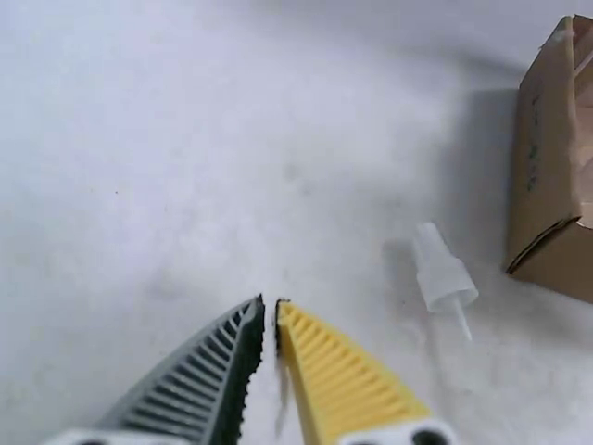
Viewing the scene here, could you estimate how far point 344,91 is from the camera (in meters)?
0.27

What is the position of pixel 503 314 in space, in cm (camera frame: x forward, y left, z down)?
(19.6, -9.6, 4.3)

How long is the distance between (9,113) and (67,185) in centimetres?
6.1

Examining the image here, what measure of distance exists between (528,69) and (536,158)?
94 millimetres

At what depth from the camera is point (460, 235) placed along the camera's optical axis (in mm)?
217

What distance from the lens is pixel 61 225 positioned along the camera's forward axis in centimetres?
19.5

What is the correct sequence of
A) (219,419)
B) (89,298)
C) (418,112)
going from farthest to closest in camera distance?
(418,112)
(89,298)
(219,419)

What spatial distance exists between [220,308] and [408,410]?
11.4cm

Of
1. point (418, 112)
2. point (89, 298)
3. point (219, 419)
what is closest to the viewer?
point (219, 419)

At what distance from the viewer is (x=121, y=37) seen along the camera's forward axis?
26.8 cm

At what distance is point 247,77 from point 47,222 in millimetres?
141

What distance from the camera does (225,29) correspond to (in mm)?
284

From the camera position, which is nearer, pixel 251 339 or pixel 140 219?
pixel 251 339

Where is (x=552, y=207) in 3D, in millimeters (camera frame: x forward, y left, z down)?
(182, -110, -7)

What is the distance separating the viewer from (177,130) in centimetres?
23.3

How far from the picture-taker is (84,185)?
0.21m

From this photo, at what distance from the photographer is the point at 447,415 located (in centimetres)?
17.0

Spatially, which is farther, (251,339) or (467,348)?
(467,348)

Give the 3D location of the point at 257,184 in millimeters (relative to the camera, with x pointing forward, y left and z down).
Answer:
(220, 22, -20)

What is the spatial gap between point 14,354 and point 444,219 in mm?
204

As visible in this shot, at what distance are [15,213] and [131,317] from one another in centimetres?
7.8

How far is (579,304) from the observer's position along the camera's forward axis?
0.668 feet

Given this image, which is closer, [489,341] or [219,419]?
[219,419]
